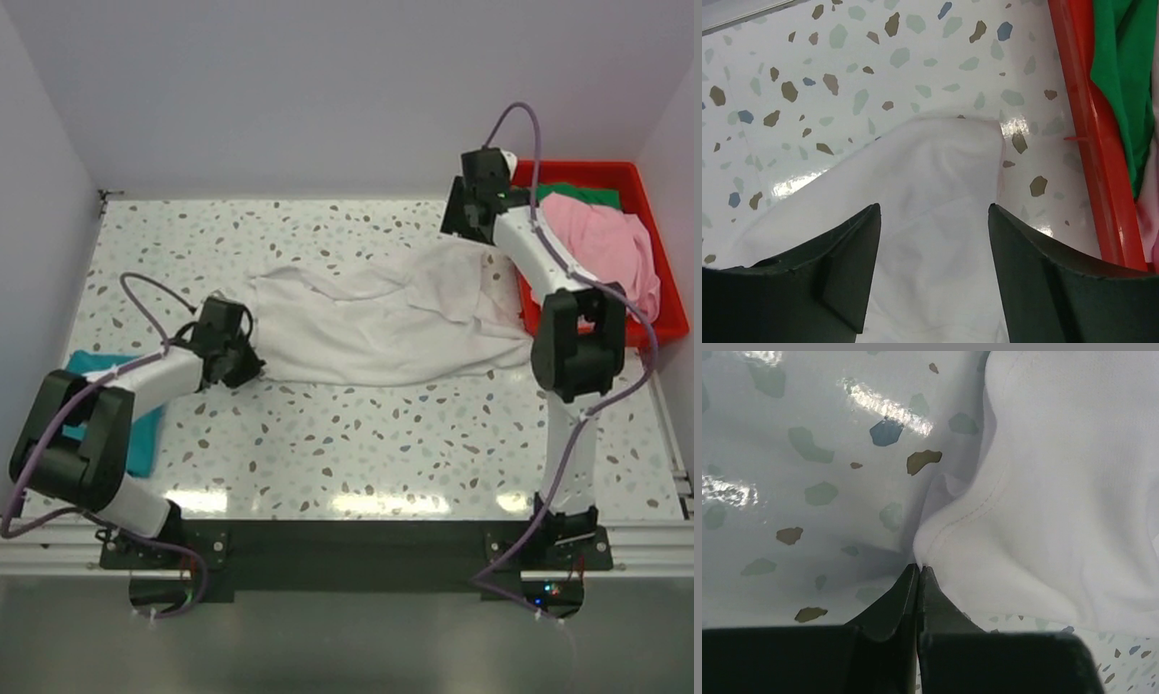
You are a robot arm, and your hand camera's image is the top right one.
For alignment with the green t-shirt near (1123,71), would you move the gripper left or right?

Right

Report the depth value at the green t-shirt near (1123,71).

Approximately 7.4 inches

